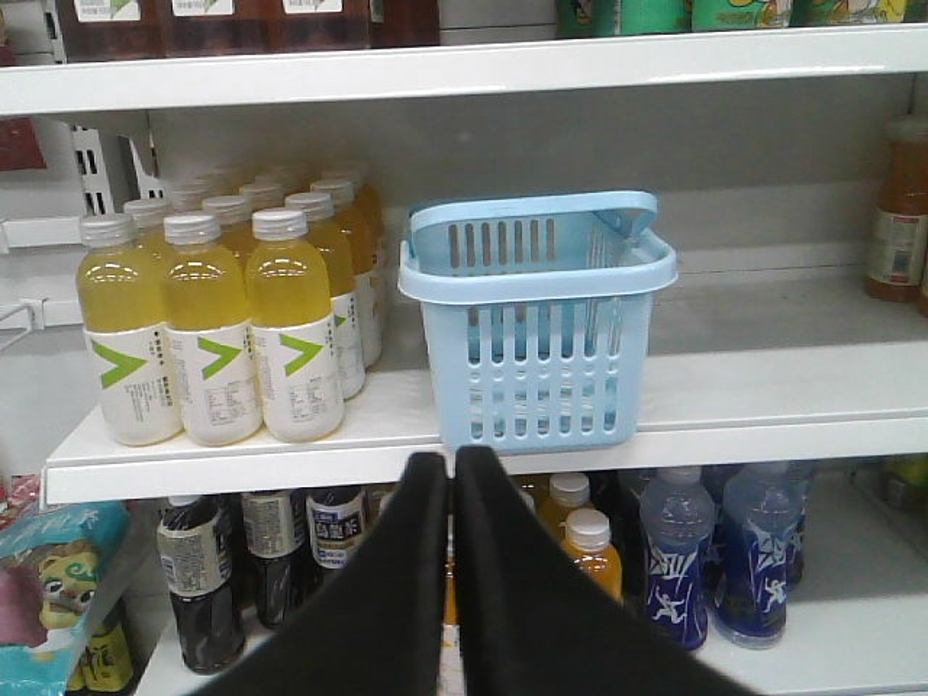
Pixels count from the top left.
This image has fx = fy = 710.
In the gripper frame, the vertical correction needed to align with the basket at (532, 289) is 3.2 inches down.
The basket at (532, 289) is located 14.2 inches from the end effector's fingertips.
